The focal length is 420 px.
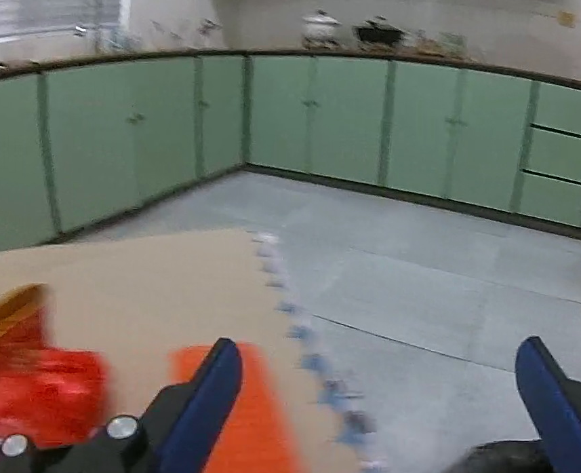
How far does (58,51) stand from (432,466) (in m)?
2.057

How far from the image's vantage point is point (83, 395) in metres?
0.215

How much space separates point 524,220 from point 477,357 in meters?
1.139

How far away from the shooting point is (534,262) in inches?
58.58

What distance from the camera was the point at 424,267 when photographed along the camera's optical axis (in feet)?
4.893

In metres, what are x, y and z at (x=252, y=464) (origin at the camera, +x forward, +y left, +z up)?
(0.189, 0.024, -0.114)

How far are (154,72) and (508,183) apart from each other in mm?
1822

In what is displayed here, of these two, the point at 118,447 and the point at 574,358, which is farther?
the point at 574,358

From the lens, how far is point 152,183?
2039 mm

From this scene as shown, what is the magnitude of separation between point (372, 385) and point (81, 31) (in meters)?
1.977

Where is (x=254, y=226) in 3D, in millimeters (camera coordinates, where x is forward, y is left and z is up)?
(1834, 159, 41)

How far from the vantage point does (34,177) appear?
1.469 metres

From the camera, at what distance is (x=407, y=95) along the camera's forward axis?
1.965m

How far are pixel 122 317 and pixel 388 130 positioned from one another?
77.07 inches

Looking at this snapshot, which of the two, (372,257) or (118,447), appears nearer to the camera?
(118,447)

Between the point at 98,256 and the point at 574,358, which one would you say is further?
the point at 574,358

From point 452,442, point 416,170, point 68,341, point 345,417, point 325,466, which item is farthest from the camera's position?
point 416,170

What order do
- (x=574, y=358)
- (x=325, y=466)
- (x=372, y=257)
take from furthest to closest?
(x=372, y=257) → (x=574, y=358) → (x=325, y=466)

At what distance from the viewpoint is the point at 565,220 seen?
171.8cm

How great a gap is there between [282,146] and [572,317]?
1860 millimetres

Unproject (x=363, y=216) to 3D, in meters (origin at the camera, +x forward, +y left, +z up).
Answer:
(1.954, -0.346, 0.097)

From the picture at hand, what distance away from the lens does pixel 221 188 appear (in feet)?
7.769

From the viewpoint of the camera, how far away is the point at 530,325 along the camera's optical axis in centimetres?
111.5
